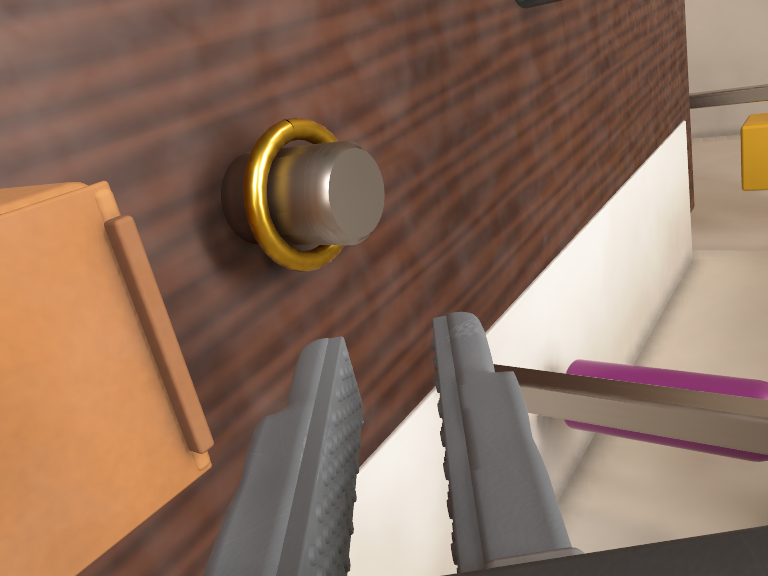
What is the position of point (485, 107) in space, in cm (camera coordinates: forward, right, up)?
(70.8, 11.0, 19.6)

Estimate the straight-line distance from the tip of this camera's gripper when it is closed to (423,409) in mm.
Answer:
488

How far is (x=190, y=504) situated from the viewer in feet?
1.379

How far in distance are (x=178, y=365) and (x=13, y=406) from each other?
5.8 cm

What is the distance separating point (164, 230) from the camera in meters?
0.395

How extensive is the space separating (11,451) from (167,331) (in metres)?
0.064

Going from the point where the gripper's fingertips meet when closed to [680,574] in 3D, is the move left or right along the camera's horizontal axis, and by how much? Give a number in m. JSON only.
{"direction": "right", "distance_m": 0.023}

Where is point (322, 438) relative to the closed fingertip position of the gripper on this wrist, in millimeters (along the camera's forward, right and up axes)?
(-39, -14, -8)

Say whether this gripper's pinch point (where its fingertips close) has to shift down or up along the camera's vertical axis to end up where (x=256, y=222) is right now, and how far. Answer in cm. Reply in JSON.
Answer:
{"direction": "up", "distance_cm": 5.7}

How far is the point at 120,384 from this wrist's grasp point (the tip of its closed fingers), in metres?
0.135

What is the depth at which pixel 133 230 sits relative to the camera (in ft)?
0.764

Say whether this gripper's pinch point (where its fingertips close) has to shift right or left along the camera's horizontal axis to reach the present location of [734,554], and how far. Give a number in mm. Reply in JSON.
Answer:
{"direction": "right", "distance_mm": 28}

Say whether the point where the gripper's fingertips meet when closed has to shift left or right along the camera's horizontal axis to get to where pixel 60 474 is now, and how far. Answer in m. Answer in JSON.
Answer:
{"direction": "left", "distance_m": 0.114}

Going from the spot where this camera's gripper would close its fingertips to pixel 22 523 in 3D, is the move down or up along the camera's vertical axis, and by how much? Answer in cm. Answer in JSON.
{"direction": "down", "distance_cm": 6.0}

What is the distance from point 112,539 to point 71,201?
124 mm

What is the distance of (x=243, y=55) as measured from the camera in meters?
0.437

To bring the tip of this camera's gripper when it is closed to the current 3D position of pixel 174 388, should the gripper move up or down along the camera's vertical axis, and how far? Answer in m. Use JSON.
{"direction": "down", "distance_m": 0.021}

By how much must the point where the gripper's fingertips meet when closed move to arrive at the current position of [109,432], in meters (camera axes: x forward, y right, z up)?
(0.086, -0.103, -0.035)

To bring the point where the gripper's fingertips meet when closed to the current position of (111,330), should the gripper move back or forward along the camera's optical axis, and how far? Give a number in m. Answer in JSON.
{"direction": "forward", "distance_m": 0.085}

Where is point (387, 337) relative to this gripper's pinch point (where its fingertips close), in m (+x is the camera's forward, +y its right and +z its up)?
(0.432, 0.000, -0.027)
